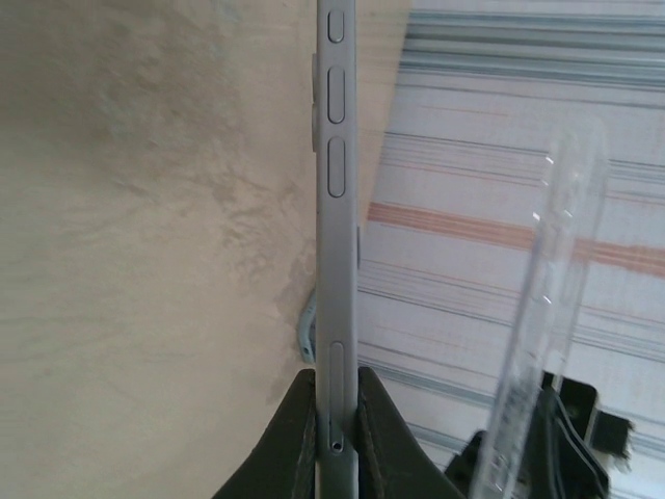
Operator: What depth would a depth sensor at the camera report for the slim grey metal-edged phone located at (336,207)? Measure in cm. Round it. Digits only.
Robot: 8
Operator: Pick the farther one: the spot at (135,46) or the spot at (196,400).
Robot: spot at (196,400)
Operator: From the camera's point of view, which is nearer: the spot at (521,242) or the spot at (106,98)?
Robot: spot at (106,98)
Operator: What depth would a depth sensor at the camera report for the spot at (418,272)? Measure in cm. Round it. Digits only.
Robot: 58
